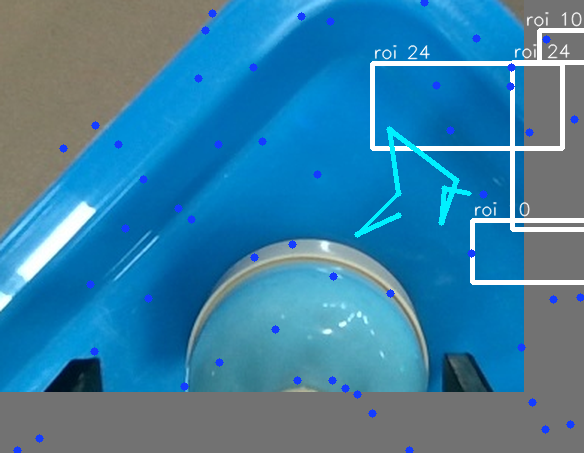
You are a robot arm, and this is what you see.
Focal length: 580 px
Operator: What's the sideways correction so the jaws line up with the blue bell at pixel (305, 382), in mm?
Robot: 9 to the right
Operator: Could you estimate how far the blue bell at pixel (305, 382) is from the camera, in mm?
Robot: 124
